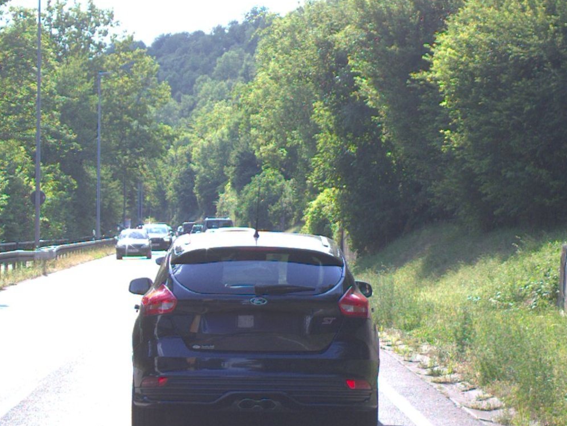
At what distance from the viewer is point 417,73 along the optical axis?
1840 inches

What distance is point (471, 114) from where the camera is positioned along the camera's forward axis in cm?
4164

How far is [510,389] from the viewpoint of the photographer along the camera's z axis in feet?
57.9

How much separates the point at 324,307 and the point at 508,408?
393 cm

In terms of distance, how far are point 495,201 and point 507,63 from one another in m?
6.65

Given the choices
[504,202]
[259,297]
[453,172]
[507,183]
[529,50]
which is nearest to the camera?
[259,297]

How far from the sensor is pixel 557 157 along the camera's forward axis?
4061 cm

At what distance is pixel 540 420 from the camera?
1473 cm

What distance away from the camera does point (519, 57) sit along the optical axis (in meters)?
38.8

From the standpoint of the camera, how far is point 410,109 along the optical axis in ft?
157

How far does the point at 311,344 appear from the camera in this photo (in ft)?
43.2

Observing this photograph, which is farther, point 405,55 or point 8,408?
point 405,55

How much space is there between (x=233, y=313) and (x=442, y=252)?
34259 millimetres

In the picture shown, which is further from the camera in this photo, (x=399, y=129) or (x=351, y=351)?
(x=399, y=129)

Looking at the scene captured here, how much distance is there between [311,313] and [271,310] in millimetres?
273

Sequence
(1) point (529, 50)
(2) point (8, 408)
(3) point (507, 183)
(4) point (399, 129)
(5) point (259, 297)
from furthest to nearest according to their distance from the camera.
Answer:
(4) point (399, 129) > (3) point (507, 183) > (1) point (529, 50) > (2) point (8, 408) > (5) point (259, 297)

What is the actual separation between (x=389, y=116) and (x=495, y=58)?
53.8 feet

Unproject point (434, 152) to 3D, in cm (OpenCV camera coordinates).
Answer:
(362, -144, 4671)

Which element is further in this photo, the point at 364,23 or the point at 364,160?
the point at 364,160

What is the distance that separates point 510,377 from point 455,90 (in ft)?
82.8

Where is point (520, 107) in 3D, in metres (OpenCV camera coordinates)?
(4.69, -2.06, 38.58)

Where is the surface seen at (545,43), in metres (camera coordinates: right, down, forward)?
(4.88, -3.13, 36.39)

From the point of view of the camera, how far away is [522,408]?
1612cm
